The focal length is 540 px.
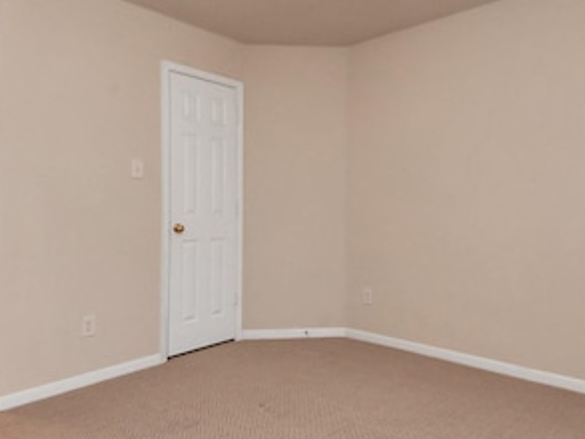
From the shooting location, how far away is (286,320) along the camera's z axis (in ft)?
14.7

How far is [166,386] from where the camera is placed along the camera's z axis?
3348 mm

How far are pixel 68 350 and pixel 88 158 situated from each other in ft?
3.83

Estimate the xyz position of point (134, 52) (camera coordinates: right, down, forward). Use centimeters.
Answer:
(-105, -112, 359)

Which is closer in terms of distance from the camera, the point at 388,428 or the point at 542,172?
the point at 388,428

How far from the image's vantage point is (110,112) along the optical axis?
137 inches

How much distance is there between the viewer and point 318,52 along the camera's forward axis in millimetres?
4422

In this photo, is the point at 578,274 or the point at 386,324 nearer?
the point at 578,274

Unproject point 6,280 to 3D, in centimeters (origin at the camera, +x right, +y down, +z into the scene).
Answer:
(-156, 33, 300)

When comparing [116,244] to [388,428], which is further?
[116,244]

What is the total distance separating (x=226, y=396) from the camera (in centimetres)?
317

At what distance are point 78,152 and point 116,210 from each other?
443 millimetres

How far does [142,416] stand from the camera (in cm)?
289

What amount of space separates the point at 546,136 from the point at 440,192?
83 centimetres

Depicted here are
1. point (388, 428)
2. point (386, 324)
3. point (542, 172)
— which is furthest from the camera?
point (386, 324)

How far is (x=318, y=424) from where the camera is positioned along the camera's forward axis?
277 cm

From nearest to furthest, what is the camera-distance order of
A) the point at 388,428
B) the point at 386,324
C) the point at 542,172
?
the point at 388,428 < the point at 542,172 < the point at 386,324

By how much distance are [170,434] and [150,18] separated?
8.71 feet

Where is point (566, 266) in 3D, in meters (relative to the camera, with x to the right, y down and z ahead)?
(1.65, 0.28, 3.20)

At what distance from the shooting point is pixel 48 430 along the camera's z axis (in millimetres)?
2722

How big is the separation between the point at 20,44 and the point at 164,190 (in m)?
1.27

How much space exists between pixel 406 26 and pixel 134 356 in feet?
10.0

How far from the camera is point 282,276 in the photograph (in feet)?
14.7
